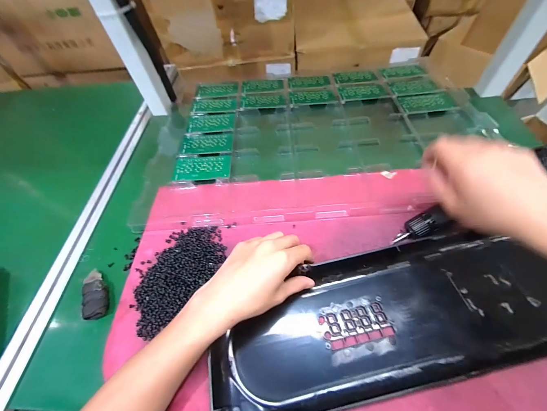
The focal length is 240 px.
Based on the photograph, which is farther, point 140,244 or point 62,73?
point 62,73

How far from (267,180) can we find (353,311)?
0.251 metres

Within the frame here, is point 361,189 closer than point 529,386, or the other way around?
point 529,386

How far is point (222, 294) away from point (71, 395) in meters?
0.322

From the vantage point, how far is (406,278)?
0.322 meters

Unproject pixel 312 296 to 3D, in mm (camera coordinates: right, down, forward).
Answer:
(51, 119, 319)

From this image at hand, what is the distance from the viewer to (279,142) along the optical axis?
1.614ft

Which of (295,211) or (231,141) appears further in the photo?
(231,141)

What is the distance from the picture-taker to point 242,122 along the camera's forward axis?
538mm

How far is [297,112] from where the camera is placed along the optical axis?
21.38 inches

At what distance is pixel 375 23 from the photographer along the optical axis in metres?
1.076

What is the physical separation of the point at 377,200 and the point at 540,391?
0.272m

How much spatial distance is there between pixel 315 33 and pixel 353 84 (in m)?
0.681

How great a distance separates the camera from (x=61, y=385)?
34.5 centimetres

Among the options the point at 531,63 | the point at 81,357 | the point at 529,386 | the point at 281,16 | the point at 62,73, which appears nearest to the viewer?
the point at 529,386

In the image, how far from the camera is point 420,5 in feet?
5.902

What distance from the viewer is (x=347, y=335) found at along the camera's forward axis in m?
0.290

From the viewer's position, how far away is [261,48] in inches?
37.58

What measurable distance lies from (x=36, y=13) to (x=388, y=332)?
1.297m

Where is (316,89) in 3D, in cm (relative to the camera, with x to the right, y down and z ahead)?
(10.5, -28.3, 59.2)

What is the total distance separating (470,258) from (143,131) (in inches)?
25.84

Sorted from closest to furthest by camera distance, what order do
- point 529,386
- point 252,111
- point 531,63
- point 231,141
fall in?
point 529,386, point 231,141, point 252,111, point 531,63

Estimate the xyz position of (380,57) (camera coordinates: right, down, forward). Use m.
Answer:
(0.461, -0.638, 1.052)
